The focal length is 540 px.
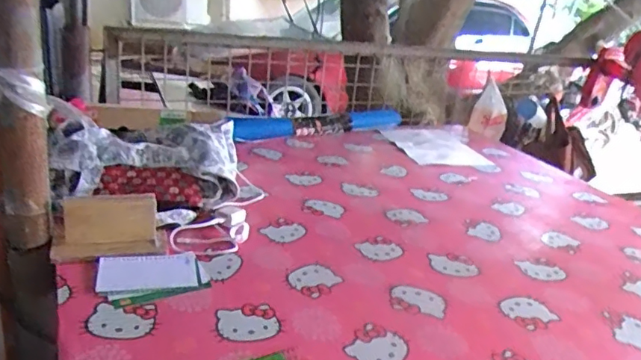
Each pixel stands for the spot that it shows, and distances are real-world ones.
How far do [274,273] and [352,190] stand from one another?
0.395m

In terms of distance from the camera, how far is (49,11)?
1.539 m

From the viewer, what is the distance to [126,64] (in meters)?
1.706

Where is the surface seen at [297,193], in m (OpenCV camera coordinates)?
(-0.046, 0.028, 1.095)

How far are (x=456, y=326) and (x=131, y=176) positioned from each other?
58.5 cm

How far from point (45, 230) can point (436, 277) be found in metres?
0.587

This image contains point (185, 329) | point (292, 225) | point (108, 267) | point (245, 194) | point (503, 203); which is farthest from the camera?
point (503, 203)

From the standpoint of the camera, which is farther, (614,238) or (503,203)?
(503,203)

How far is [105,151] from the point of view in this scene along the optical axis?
3.069ft

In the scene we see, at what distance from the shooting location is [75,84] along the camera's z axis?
1505mm

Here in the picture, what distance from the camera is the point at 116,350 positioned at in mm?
614

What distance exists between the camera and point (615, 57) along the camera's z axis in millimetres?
1847

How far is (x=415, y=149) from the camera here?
147.5 centimetres

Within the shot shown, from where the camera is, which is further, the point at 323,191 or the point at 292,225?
the point at 323,191

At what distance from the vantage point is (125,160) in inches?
36.57

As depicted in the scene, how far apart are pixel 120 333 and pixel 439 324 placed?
0.409 meters

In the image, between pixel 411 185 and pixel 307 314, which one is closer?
pixel 307 314

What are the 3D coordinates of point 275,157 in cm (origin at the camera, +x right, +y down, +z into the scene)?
(-10.9, -5.5, 129.7)

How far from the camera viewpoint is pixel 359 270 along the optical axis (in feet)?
2.740

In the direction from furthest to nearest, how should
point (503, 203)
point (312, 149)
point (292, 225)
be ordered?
point (312, 149) > point (503, 203) > point (292, 225)

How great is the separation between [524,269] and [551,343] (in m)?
0.197

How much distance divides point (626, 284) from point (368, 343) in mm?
493

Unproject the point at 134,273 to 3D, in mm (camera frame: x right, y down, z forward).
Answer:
(-258, 130, 748)
